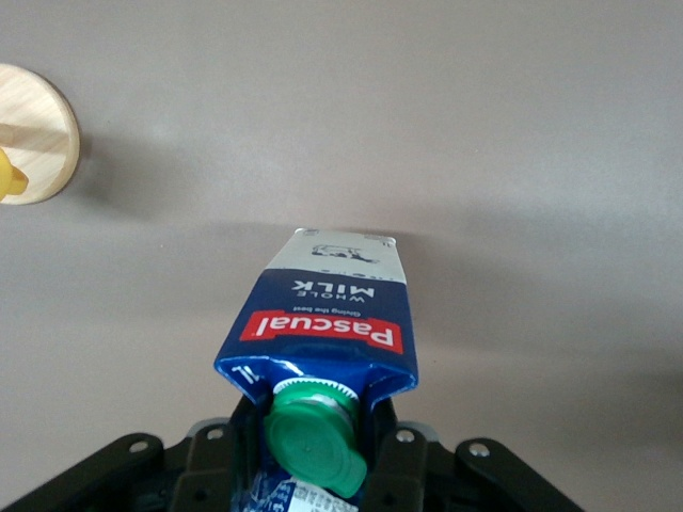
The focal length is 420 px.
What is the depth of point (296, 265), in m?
0.211
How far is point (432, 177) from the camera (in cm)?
40.6
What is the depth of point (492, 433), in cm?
44.7
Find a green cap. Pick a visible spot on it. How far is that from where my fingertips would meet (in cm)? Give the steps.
Where the fingertips would meet: at (318, 416), depth ~ 16.4 cm
Green cap: at (312, 418), depth ~ 12.3 cm
Forward = object depth - fingertip depth = 12.3 - 16.4 = -4.1 cm
Right of the fingertips ~ 0.1 cm
Down from the fingertips ~ -1.5 cm
Distance = sqrt(forward**2 + right**2 + down**2) = sqrt((-4.1)**2 + 0.1**2 + (-1.5)**2) = 4.4 cm
